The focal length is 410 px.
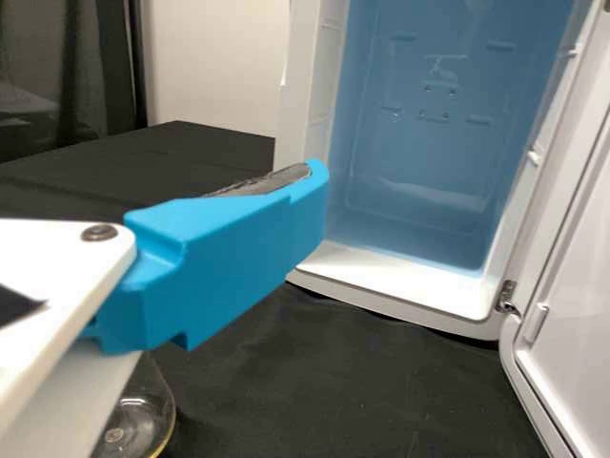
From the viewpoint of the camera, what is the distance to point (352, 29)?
1.458ft

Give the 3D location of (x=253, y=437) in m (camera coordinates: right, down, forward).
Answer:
(-0.034, 0.147, 0.296)

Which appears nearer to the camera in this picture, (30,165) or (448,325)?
(448,325)

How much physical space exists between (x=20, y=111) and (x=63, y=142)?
13.2 centimetres

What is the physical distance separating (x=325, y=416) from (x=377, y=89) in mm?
406

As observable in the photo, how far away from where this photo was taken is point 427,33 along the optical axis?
0.505 metres

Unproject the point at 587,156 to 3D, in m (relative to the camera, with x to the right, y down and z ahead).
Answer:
(0.203, -0.052, 0.298)

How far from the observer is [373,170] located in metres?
0.585

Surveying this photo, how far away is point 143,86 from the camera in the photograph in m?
1.173

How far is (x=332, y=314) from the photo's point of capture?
0.430 meters

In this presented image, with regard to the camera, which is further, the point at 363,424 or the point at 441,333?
the point at 441,333

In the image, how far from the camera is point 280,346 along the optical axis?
14.99 inches

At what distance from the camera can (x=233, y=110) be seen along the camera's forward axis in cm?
114.5

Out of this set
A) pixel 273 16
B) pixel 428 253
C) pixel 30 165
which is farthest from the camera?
pixel 273 16

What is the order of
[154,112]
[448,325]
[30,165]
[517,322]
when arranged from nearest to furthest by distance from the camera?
[517,322], [448,325], [30,165], [154,112]

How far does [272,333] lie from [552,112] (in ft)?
1.019

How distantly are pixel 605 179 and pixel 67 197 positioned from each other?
66.8 cm

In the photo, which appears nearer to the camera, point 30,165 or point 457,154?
point 457,154

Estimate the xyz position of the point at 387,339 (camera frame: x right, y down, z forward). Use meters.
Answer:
(0.084, 0.107, 0.404)

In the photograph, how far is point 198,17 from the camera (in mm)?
1074

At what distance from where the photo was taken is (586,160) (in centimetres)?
29.8

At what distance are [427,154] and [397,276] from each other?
188mm

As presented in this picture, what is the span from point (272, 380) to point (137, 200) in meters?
0.424
